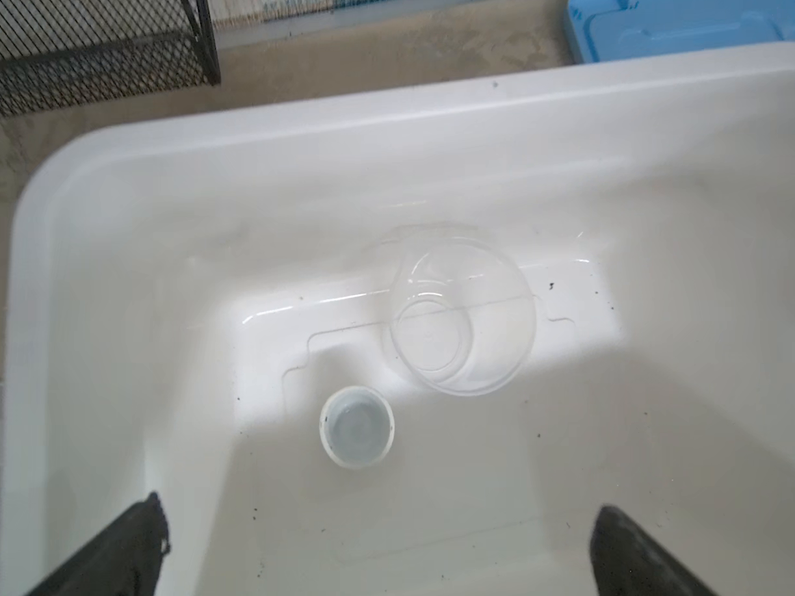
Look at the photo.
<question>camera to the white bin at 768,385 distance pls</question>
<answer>8.6 inches</answer>
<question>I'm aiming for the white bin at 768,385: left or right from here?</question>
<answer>right</answer>
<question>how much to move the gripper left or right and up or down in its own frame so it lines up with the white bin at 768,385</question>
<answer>7.8 inches right / 2.1 inches down</answer>
